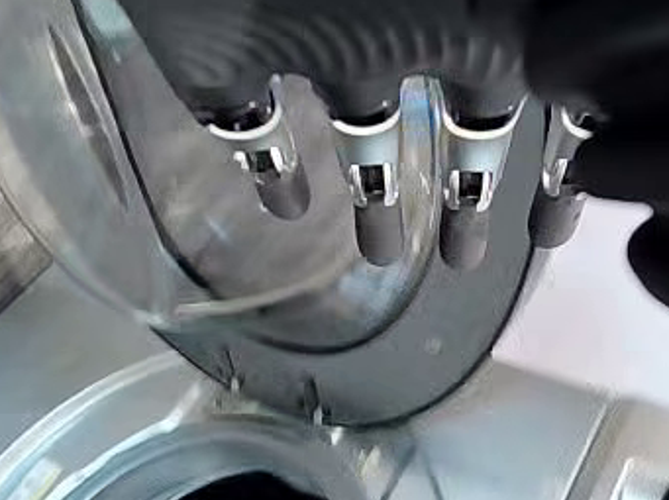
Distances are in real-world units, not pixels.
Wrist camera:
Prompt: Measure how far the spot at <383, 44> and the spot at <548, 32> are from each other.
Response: about 1 in

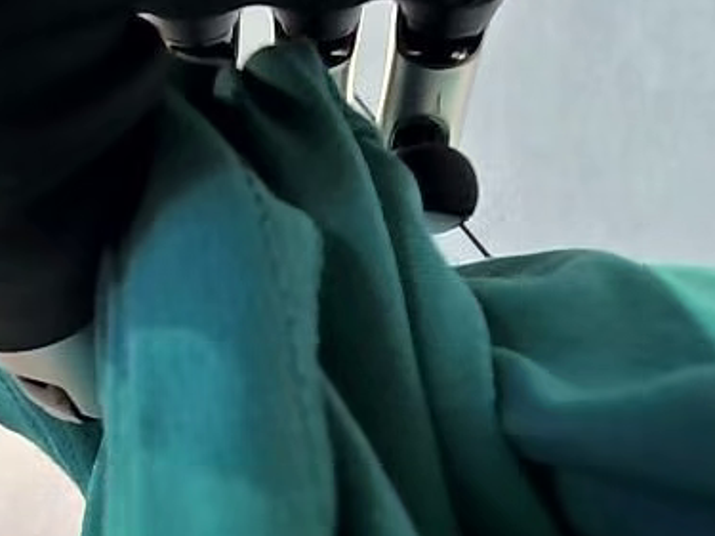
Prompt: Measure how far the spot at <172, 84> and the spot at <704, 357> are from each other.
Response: about 3 in

